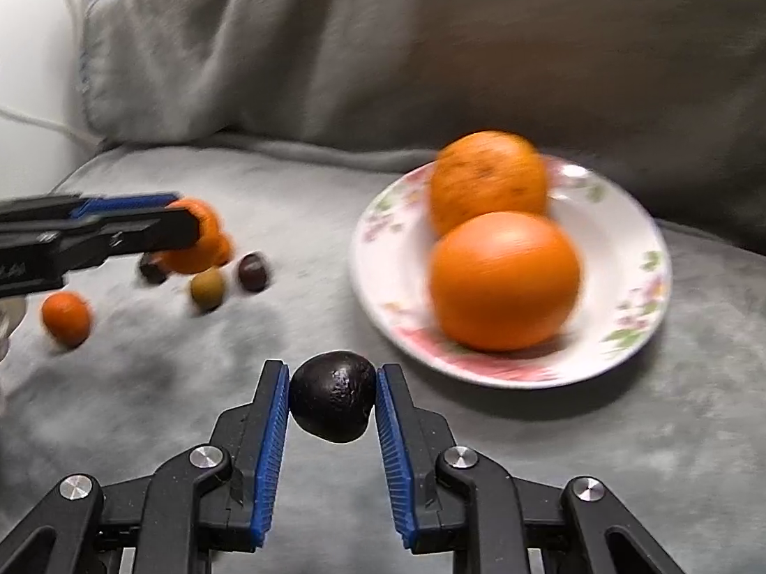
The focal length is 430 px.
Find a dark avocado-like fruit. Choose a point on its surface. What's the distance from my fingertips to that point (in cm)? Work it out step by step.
Where the fingertips would meet: pixel (330, 385), depth: about 12.9 cm
Dark avocado-like fruit: pixel (333, 385), depth: about 11.7 cm
Forward = object depth - fingertip depth = 11.7 - 12.9 = -1.2 cm
Right of the fingertips: about 0.1 cm
Down from the fingertips: about -0.3 cm
Total distance = sqrt(forward^2 + right^2 + down^2) = sqrt((-1.2)^2 + 0.1^2 + (-0.3)^2) = 1.2 cm
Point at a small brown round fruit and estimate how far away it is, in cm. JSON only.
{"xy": [205, 287], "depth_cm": 26.1}
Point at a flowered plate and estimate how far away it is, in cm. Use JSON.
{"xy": [624, 293], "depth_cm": 18.6}
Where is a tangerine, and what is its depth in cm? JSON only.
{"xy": [504, 275], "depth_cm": 16.5}
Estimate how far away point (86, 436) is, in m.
0.210
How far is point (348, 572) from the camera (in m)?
0.142
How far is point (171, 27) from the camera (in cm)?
34.4
